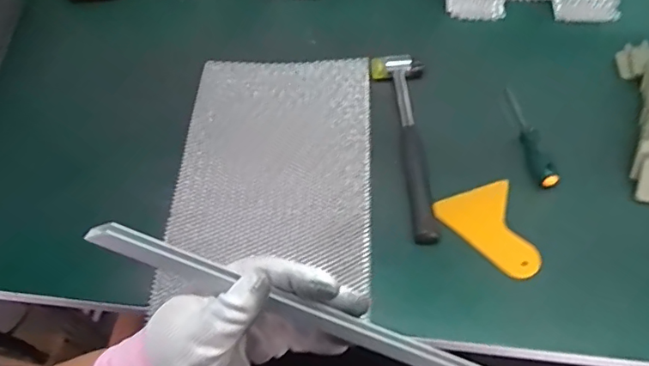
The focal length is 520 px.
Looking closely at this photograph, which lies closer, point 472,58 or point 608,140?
point 608,140

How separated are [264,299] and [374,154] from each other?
298mm

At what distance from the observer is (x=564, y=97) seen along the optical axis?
59.1 centimetres

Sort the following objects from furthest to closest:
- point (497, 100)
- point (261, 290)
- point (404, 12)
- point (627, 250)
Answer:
point (404, 12) → point (497, 100) → point (627, 250) → point (261, 290)

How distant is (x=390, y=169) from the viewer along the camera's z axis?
54.6 cm

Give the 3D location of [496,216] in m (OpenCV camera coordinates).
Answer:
(0.171, 0.034, 0.516)

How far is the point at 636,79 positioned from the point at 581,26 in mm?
110

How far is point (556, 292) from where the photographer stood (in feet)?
1.668

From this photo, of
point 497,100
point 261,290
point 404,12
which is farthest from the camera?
point 404,12

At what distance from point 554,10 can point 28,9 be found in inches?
28.20

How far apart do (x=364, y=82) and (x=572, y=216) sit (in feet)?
0.892

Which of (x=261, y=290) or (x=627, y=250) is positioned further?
(x=627, y=250)

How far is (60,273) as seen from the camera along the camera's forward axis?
2.336 ft

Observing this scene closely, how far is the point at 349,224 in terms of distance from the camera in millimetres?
518

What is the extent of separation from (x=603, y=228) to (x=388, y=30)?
0.464 m

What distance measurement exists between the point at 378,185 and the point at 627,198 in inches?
9.73

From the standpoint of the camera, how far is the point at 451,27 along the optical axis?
67.2 cm

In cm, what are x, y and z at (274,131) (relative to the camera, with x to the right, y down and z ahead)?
(-5.8, -6.0, 59.8)

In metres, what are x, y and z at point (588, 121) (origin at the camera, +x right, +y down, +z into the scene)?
(0.286, -0.067, 0.565)

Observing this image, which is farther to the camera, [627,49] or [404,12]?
[404,12]

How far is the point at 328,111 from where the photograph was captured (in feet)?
1.998

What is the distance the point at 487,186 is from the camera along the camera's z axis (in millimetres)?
534

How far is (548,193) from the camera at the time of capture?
527mm
